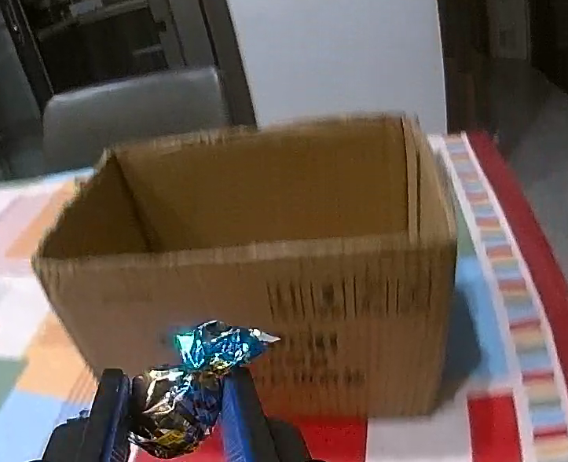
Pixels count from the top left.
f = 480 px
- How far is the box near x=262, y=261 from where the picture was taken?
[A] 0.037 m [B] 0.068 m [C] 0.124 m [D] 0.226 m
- D
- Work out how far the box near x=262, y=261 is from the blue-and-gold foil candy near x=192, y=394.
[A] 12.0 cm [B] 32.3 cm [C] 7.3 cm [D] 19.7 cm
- A
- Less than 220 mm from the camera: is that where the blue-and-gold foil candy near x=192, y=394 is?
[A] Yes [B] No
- A
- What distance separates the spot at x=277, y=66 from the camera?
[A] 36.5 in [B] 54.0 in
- B
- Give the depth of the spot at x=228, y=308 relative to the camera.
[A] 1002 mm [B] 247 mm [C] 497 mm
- B
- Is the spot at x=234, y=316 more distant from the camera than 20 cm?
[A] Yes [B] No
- A
